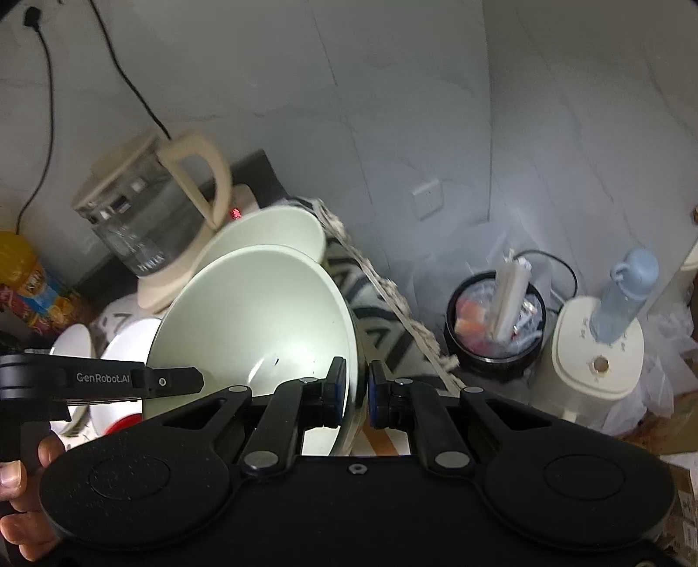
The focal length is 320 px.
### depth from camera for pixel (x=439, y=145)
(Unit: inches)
26.5 inches

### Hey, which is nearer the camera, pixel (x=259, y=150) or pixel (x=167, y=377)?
pixel (x=167, y=377)

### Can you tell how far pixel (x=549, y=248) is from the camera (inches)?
30.8 inches

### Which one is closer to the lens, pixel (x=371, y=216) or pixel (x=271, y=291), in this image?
pixel (x=271, y=291)

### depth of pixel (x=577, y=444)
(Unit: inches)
2.0 inches

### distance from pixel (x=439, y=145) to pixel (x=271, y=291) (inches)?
25.1 inches

